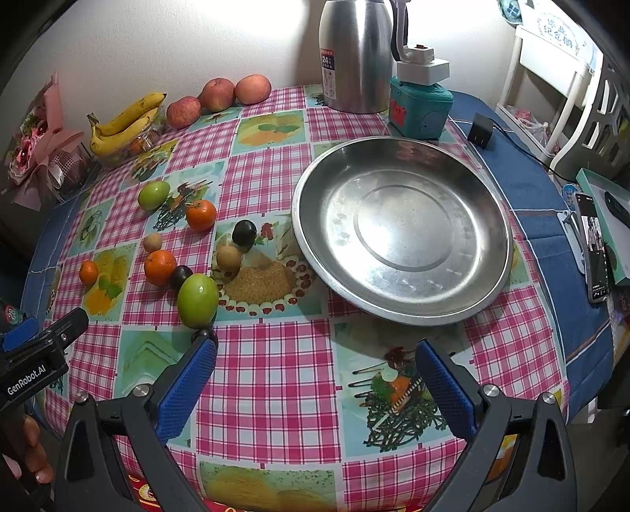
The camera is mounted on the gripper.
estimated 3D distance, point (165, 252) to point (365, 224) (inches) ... 8.5
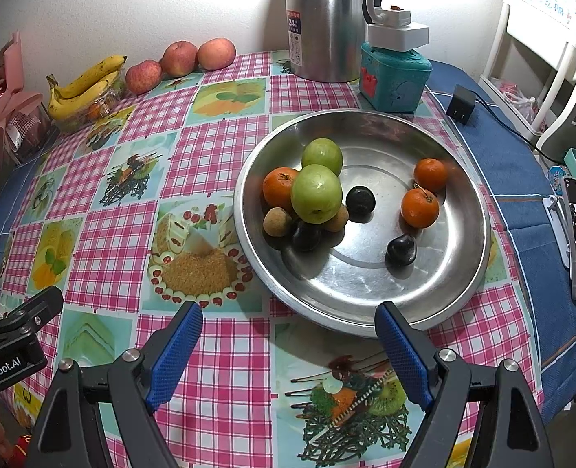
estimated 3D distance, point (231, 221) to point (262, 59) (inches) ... 14.5
